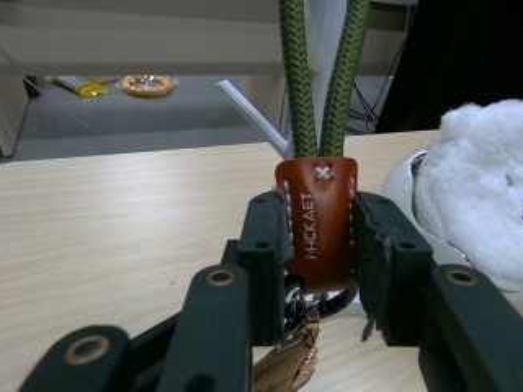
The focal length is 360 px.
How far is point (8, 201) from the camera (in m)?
0.325
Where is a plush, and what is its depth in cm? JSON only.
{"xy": [505, 191], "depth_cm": 23.4}
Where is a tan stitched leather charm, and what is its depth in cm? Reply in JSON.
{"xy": [316, 178], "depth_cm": 8.8}
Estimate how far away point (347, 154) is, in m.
0.489
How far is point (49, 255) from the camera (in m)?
0.282
